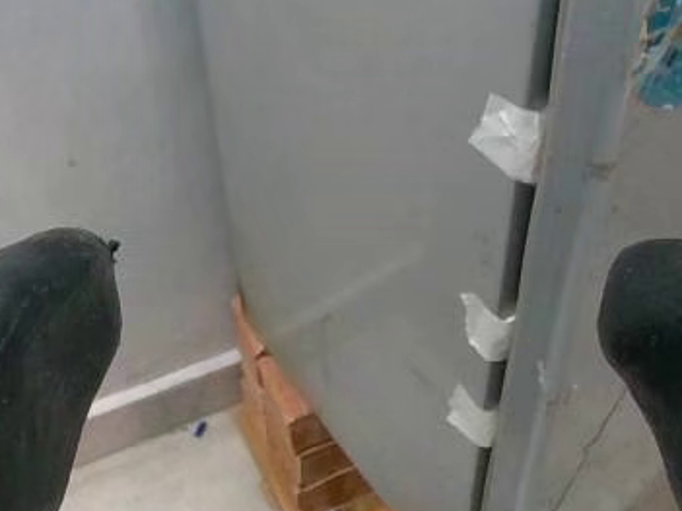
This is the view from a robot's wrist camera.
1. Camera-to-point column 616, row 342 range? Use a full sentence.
The camera sees point column 616, row 342 at a depth of 9.9 centimetres.
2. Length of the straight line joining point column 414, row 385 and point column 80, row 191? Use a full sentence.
Point column 414, row 385 and point column 80, row 191 sit about 42.2 centimetres from each other.
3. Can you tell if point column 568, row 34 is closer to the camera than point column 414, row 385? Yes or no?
Yes.
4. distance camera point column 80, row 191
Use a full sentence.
From where the picture was taken, point column 80, row 191 is about 78.0 centimetres away.
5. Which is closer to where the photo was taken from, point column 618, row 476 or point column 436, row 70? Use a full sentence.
In the comparison between point column 618, row 476 and point column 436, row 70, the closer to the camera is point column 436, row 70.
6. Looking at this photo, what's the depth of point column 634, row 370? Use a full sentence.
The estimated depth of point column 634, row 370 from the camera is 9.6 centimetres.
